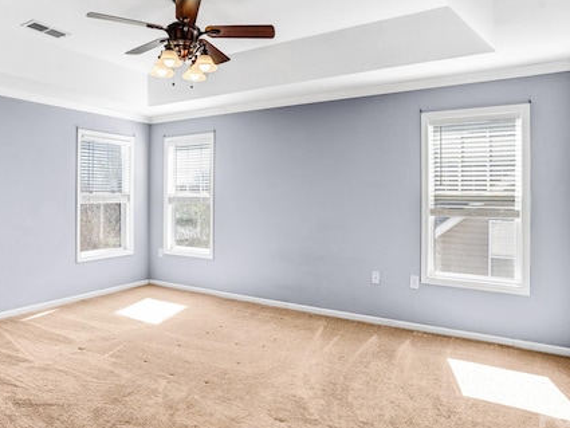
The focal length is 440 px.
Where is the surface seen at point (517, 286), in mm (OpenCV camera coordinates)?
(1979, 616, 3985)

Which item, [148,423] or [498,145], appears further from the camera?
[498,145]

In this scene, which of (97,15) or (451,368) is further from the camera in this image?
(451,368)

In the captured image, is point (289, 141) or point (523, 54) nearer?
point (523, 54)

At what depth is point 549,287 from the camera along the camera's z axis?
3.89 m

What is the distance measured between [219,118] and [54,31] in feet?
7.33

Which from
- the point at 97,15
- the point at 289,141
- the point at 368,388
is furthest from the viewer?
the point at 289,141

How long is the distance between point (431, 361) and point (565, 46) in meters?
2.59

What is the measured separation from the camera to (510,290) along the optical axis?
3995 millimetres

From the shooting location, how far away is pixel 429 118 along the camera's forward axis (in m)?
4.24

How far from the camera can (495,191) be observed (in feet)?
13.2

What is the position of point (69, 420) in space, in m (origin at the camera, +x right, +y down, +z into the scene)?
(-1.25, 1.19, 2.48)

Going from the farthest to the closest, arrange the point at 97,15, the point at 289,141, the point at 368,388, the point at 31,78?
the point at 289,141, the point at 31,78, the point at 368,388, the point at 97,15

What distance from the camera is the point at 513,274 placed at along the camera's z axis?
4.06 m

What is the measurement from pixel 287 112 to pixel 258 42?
105cm

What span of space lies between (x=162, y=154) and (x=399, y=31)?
3571mm

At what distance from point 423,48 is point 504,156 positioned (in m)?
1.23

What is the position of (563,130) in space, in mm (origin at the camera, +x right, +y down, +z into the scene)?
(2261, -686, 3764)

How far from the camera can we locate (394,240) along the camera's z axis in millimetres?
4447

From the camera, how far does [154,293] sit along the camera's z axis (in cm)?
560

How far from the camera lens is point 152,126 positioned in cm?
603

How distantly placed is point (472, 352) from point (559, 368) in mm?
590

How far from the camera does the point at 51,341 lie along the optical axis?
3744 mm
